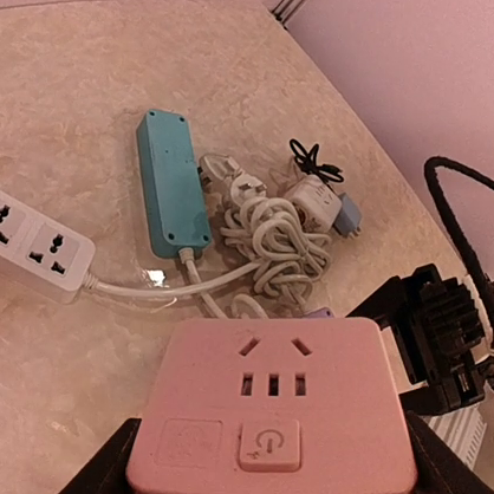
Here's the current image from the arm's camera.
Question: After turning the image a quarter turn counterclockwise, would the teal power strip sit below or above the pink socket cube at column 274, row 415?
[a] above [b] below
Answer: [b] below

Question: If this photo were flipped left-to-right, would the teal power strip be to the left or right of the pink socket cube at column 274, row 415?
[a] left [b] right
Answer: [b] right

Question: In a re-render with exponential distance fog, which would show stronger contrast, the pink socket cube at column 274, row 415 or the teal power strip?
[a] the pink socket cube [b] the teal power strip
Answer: [a] the pink socket cube

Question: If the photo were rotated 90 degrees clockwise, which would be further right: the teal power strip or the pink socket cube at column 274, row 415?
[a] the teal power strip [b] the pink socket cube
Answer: [a] the teal power strip

